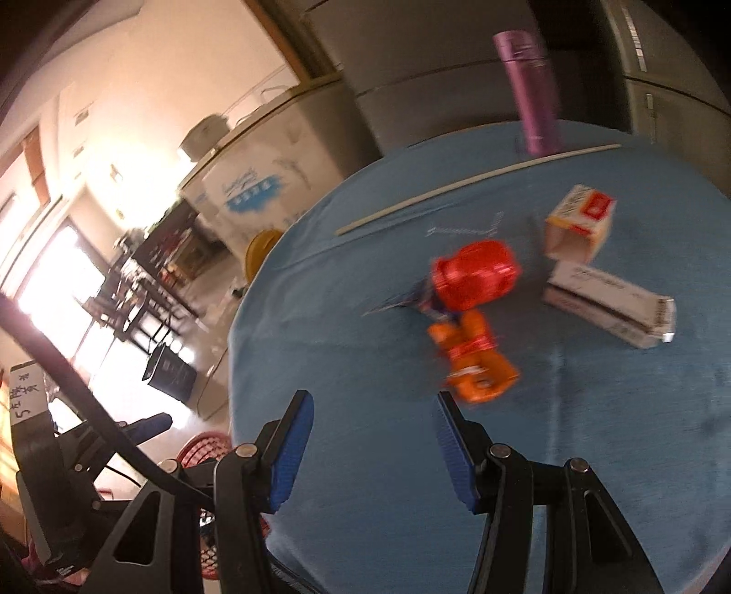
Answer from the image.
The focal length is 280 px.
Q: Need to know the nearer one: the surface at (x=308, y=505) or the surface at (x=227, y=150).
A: the surface at (x=308, y=505)
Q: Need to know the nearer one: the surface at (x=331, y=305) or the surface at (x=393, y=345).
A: the surface at (x=393, y=345)
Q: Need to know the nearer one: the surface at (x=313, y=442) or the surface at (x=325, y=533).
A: the surface at (x=325, y=533)
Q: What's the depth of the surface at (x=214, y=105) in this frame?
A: approximately 131.8 centimeters
